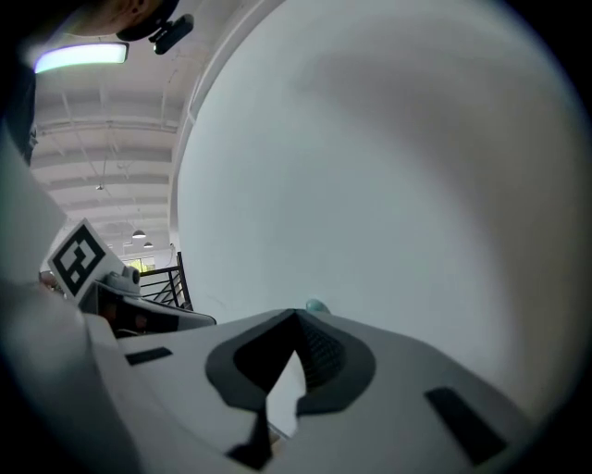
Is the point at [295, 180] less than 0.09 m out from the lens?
no
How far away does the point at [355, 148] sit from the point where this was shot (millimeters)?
119 mm
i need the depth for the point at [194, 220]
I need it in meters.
0.62 m
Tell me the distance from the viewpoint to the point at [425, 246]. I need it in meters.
0.09 m
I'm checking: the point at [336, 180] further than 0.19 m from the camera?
no
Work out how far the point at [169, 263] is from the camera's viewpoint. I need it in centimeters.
275 cm
